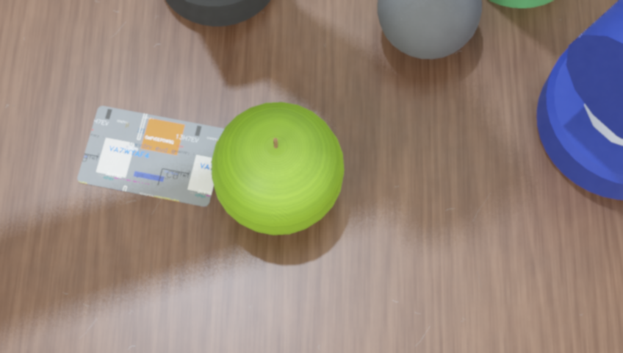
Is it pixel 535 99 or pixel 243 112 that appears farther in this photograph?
pixel 535 99

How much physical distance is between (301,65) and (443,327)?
0.20m

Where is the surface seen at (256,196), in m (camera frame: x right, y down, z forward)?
(-0.031, 0.011, 0.544)

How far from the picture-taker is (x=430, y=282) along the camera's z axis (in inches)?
23.31

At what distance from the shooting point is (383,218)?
60.6cm

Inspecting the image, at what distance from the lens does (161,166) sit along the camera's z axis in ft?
2.02

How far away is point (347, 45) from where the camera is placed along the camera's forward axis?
646mm

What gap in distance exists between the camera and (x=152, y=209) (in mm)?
607

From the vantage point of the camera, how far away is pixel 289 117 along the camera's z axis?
55.4 centimetres

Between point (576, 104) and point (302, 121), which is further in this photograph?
point (576, 104)

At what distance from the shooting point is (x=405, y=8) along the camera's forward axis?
59.0 centimetres

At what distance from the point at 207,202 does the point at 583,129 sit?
237 mm

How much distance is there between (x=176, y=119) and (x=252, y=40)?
75 millimetres

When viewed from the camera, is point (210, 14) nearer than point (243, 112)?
No

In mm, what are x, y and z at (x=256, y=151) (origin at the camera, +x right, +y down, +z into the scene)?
(-31, -14, 543)

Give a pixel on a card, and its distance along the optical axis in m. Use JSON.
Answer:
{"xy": [150, 156], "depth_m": 0.618}

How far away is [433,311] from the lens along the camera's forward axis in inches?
23.08

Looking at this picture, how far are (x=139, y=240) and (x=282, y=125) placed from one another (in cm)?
12.4
